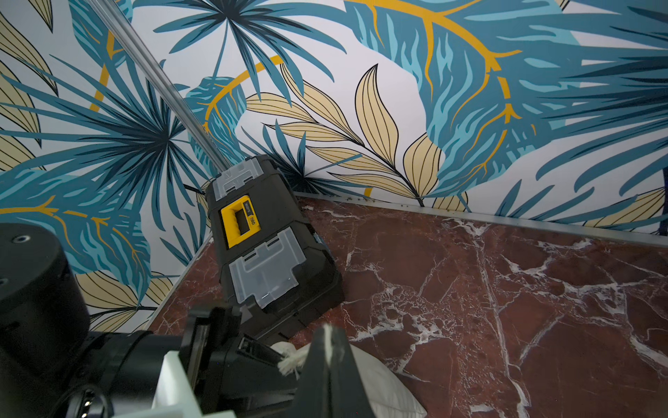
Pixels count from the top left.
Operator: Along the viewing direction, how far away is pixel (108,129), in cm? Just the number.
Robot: 55.8
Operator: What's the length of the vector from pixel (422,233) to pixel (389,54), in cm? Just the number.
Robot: 37.2
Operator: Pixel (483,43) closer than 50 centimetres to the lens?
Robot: yes
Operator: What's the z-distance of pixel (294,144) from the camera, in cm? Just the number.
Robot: 65.1
